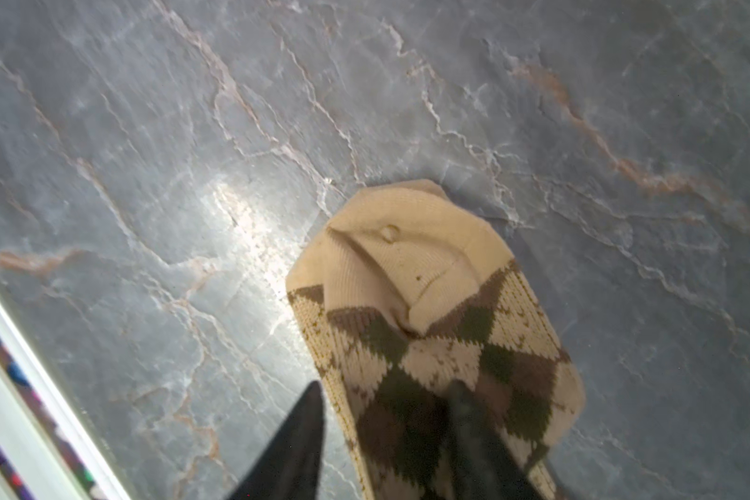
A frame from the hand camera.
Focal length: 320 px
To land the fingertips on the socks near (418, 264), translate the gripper 1.3 cm to the right, 1.7 cm up and 4.4 cm forward.
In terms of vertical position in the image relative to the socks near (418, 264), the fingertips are further down.
